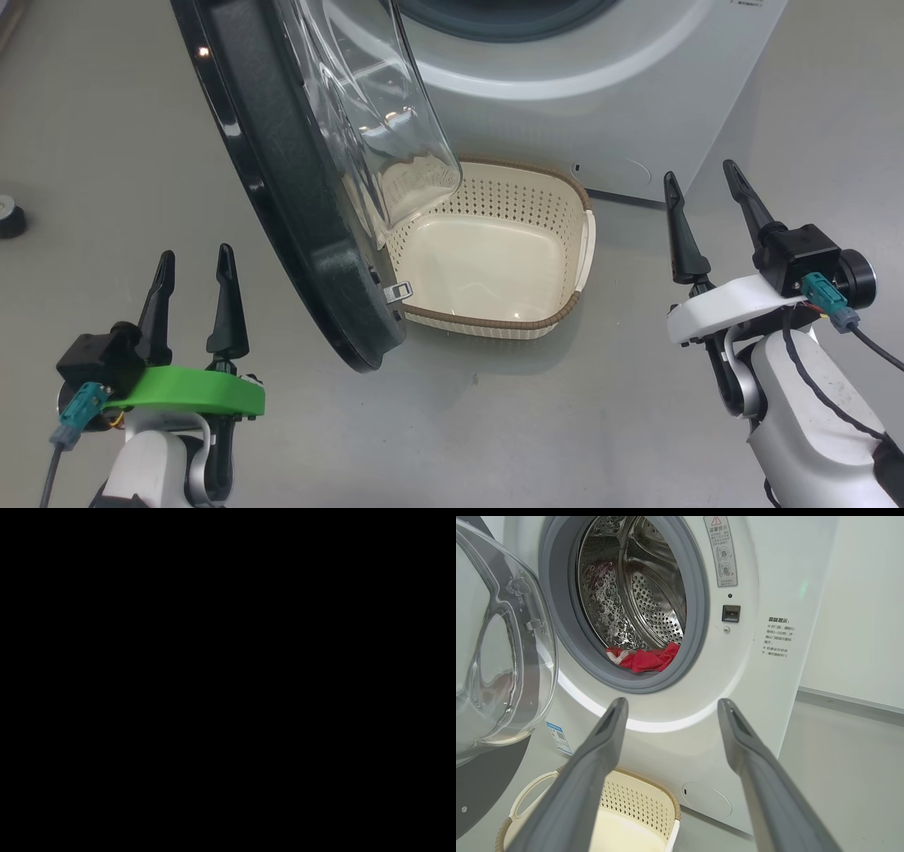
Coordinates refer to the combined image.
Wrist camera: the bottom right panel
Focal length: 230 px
Input: Quick check: how far is the clothes at [645, 658] from the steel drum at [645, 604]? Tell me briefly.
Output: Estimated: 32.7 cm.
Input: how much further back is point [703, 835] compared to point [724, 550]
Answer in a sentence.
Output: The gap is 22.7 cm.
Input: Out of the steel drum at [645, 604] and the clothes at [645, 658], which one is the farther away? Answer in a sentence.
Output: I think the steel drum.
Input: How much distance separates the camera from point [647, 547]? Answer in a sentence.
Output: It's 63.3 cm away.
Input: For this image, determine the depth of point [732, 582]. Tell me briefly.
Output: 26.9 cm from the camera.
Input: At what distance from the camera does point [518, 540] appear? Tell me briefly.
Output: Roughly 36.4 cm from the viewpoint.
Input: Camera distance of point [740, 648]? Answer in a sentence.
Output: It's roughly 29.7 cm from the lens.
